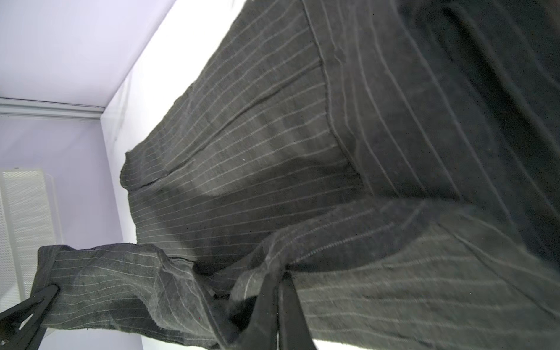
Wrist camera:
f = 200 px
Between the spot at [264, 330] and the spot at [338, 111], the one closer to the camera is the spot at [264, 330].
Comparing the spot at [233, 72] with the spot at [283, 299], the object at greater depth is the spot at [233, 72].
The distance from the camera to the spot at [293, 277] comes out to 11 cm.
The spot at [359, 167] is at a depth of 12 cm.
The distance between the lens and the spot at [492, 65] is 9 cm.
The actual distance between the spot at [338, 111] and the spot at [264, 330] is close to 12 cm.
